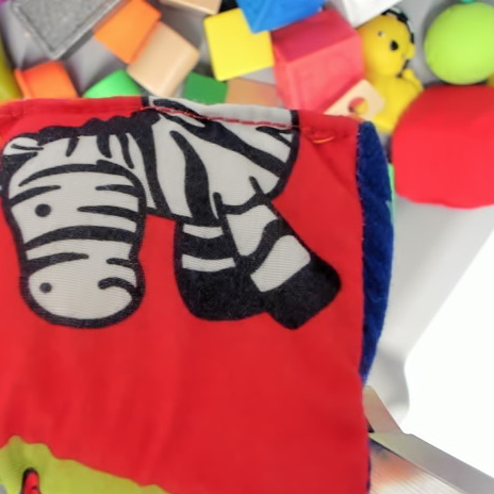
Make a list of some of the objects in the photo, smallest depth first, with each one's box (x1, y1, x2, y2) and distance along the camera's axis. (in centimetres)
1. red block: [271, 9, 364, 112]; 39.0 cm
2. natural wooden block: [325, 80, 384, 121]; 40.6 cm
3. yellow block: [204, 9, 274, 81]; 40.8 cm
4. yellow bear toy: [358, 9, 423, 134]; 41.3 cm
5. natural wooden block: [127, 21, 199, 97]; 41.8 cm
6. orange block: [95, 0, 161, 63]; 42.1 cm
7. natural wooden block: [226, 78, 282, 108]; 45.0 cm

